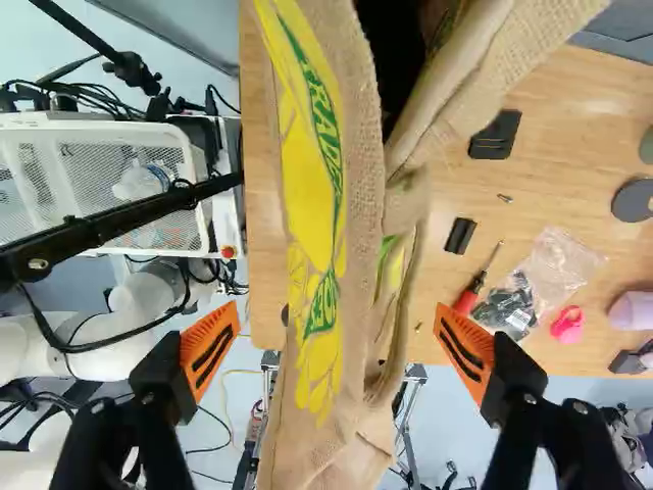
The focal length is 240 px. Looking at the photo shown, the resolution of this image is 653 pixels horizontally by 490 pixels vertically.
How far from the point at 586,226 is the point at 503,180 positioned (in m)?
0.183

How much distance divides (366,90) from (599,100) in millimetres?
483

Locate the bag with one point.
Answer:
(357, 297)

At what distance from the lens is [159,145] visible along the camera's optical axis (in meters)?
0.447

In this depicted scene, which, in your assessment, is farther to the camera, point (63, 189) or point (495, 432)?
point (495, 432)

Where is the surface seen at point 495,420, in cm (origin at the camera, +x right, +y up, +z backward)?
(7.6, -7.8, -11.4)

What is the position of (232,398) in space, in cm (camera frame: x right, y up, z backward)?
(-70.8, -99.3, -168.9)

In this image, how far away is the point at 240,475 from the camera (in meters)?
1.514

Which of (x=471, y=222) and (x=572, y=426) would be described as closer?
(x=572, y=426)

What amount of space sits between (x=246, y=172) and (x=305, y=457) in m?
0.363

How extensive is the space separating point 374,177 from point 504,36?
0.236ft

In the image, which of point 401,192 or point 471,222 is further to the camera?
point 471,222

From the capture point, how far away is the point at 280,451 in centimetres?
22.3

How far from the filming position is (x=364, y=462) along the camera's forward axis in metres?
0.220

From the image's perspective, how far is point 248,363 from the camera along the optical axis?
1.541 metres

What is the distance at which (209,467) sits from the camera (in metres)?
2.089

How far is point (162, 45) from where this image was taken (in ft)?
2.862

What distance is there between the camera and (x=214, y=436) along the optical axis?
1884mm
